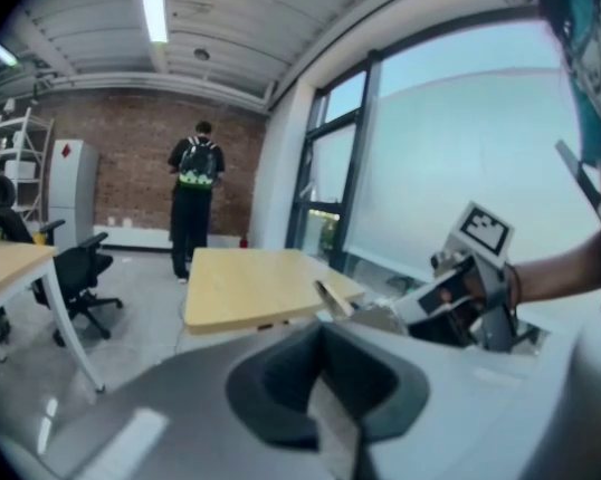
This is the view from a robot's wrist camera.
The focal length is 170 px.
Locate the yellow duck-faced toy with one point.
not visible
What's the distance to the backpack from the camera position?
140cm
